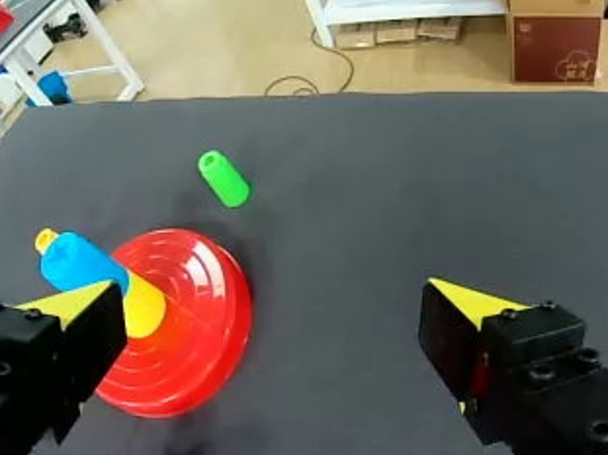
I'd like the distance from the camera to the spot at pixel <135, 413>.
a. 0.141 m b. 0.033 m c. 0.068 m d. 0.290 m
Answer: d.
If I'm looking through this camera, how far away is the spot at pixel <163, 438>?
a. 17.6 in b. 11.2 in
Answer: b.
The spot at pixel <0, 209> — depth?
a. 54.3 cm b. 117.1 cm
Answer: a.
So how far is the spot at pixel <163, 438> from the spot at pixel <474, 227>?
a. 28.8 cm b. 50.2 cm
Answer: a.
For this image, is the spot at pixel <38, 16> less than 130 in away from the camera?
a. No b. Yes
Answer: b.
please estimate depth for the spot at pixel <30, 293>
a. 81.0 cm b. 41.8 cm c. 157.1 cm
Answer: b.
